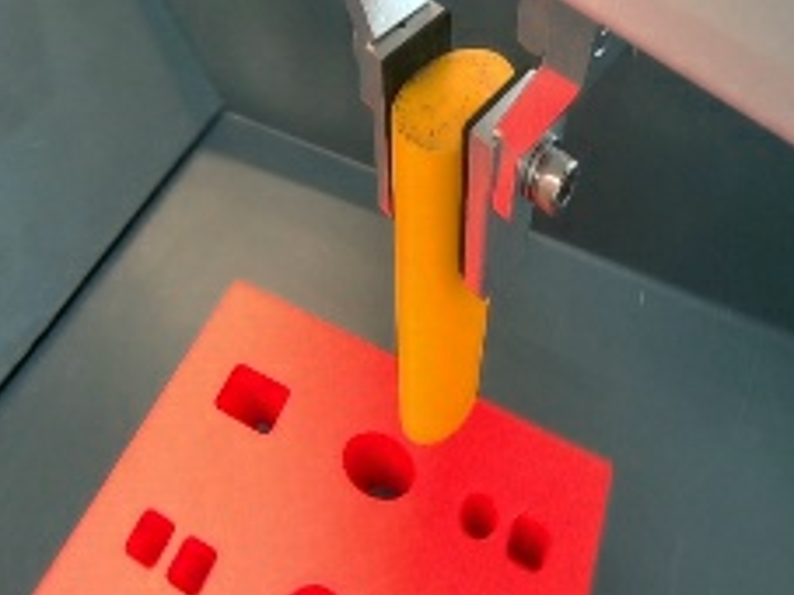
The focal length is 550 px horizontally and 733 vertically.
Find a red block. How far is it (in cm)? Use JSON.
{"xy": [274, 491], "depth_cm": 26.9}
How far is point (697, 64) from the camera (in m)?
0.068
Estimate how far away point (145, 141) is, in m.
0.428
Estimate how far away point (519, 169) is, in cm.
11.1
